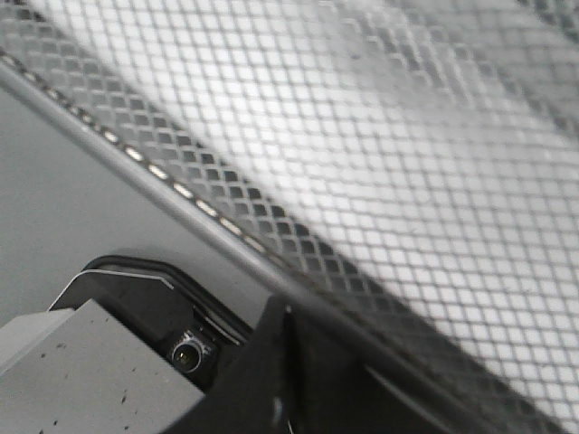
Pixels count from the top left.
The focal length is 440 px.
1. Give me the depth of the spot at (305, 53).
The camera is 187 mm from the spot at (305, 53).
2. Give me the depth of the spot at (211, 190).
The camera is 187 mm from the spot at (211, 190).
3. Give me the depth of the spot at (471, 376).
The camera is 184 mm from the spot at (471, 376).
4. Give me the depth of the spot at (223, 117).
The camera is 189 mm from the spot at (223, 117).
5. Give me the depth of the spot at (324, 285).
The camera is 186 mm from the spot at (324, 285).
